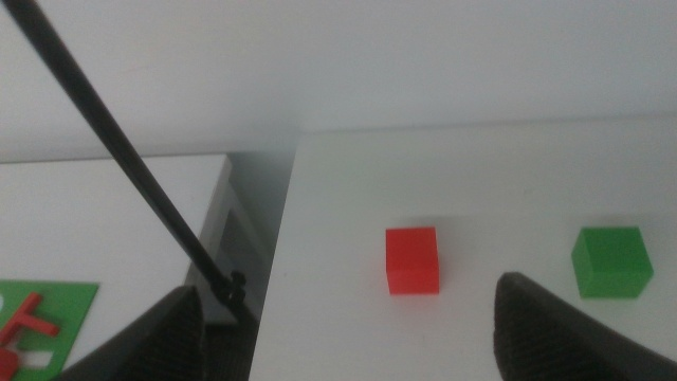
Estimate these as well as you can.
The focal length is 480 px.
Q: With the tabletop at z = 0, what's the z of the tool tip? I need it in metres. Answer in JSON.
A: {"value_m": 0.333}
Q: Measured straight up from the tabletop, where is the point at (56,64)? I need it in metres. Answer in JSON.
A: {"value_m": 0.283}
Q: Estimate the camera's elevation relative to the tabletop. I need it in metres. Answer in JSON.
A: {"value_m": 0.442}
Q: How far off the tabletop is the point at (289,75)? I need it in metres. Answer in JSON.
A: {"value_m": 0.090}
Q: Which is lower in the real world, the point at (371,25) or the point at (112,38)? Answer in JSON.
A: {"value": "point at (371,25)"}
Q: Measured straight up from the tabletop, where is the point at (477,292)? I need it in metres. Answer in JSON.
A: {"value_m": 0.000}
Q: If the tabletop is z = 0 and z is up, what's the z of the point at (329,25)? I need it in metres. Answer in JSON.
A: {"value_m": 0.150}
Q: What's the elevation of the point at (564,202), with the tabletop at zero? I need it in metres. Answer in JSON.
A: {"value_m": 0.000}
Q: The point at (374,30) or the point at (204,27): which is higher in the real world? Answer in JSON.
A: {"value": "point at (204,27)"}
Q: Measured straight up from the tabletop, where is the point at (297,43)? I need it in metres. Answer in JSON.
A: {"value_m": 0.131}
